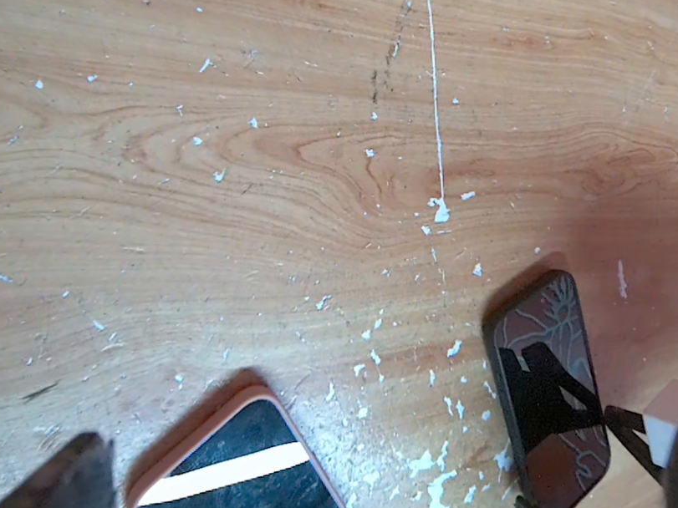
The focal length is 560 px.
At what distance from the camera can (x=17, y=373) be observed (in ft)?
0.787

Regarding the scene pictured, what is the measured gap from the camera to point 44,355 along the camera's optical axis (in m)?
0.243

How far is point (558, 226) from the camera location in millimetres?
367

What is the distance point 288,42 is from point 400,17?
67 mm

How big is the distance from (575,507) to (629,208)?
19.2 centimetres

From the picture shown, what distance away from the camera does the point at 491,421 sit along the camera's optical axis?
366mm

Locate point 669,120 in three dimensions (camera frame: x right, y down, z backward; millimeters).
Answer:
(255, -96, -407)

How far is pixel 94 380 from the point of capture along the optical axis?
25.5 centimetres

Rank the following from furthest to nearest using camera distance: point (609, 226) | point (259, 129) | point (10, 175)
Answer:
point (609, 226)
point (259, 129)
point (10, 175)

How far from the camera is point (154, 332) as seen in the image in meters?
0.262

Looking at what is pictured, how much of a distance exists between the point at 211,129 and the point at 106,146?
0.043 meters

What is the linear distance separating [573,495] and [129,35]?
14.61 inches

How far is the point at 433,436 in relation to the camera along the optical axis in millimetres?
346

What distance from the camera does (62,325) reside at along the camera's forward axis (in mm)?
244

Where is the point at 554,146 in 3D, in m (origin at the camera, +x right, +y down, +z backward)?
(0.142, -0.067, -0.354)

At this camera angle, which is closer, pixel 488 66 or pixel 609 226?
pixel 488 66

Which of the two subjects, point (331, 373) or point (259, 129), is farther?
point (331, 373)

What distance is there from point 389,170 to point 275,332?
9.7 centimetres

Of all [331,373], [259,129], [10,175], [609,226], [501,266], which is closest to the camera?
[10,175]

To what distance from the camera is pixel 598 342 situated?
0.404 m

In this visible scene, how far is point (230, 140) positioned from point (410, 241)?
4.48 inches

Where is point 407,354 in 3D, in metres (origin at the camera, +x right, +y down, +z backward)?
(0.040, 0.050, -0.328)
